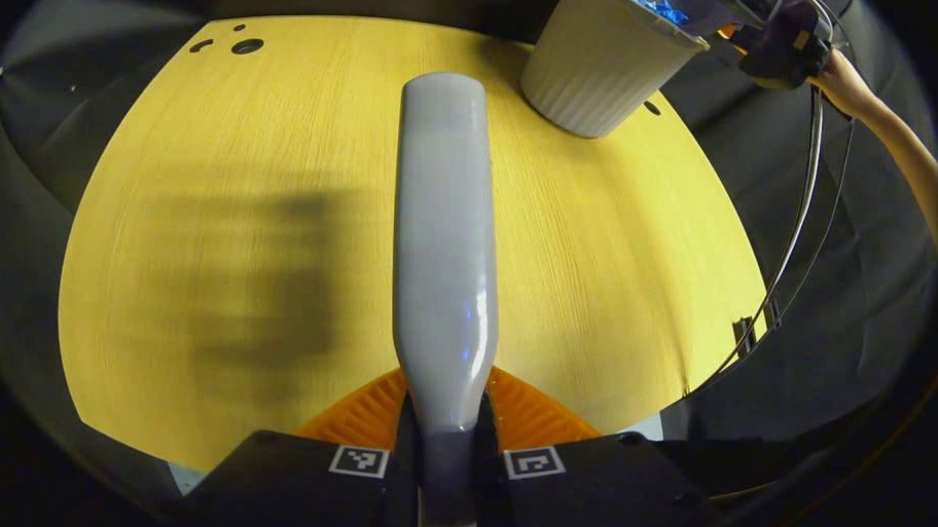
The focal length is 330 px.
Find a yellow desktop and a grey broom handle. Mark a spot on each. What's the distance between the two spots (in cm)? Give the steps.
Yellow desktop: at (223, 181), depth ≈ 21.8 cm
Grey broom handle: at (445, 233), depth ≈ 9.7 cm
Difference in the image plane ≈ 18.5 cm
Depth difference = 21.8 - 9.7 = 12.1 cm
Straight-line distance = √(difference in the image plane² + depth difference²) = √(18.5² + 12.1²) = 22.1 cm
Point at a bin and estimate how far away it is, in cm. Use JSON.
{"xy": [605, 63], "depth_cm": 25.3}
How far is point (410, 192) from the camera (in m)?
0.101
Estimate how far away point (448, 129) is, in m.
0.108
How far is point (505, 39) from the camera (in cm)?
43.1
